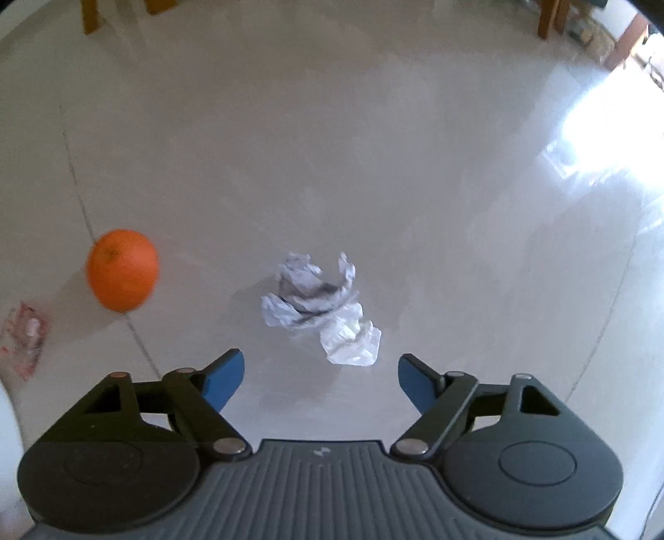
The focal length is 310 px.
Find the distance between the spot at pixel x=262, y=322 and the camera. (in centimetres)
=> 24.1 cm
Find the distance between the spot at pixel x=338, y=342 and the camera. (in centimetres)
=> 21.7 cm
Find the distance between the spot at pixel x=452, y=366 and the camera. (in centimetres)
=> 24.1 cm
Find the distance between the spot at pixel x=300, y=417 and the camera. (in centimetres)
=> 22.1 cm
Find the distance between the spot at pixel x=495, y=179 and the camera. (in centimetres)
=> 30.1 cm
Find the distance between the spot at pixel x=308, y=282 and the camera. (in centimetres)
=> 22.4 cm
